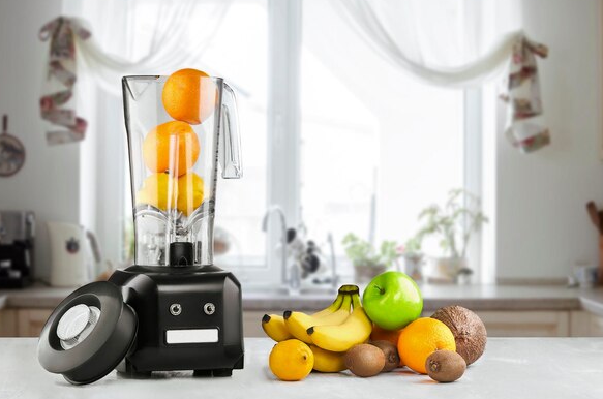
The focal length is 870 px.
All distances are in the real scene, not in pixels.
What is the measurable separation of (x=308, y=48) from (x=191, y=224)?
2.69 meters

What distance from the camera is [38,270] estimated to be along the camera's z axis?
12.4 ft

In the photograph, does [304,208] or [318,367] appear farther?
[304,208]

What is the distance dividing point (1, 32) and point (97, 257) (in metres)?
1.07

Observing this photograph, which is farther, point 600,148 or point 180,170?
point 600,148

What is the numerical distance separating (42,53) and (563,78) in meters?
2.28

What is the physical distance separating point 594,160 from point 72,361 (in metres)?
3.09

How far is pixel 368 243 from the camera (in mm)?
3871

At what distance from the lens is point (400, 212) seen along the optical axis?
158 inches

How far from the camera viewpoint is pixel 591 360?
1.49 m

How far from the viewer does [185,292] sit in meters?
1.30

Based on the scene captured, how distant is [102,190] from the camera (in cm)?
398

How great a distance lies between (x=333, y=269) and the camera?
3542 mm

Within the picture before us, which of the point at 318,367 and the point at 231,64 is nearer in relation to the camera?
the point at 318,367

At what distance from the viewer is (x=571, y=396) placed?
1.22 metres

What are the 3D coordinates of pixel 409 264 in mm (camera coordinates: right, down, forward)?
(474, 285, 3834)

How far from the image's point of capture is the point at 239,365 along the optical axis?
1.33 metres

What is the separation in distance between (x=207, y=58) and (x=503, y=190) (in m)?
1.46

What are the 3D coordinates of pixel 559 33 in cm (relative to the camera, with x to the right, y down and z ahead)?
(114, -73, 384)

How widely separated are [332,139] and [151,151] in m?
2.66

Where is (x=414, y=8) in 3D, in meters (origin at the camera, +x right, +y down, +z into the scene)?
(0.49, -0.83, 3.77)
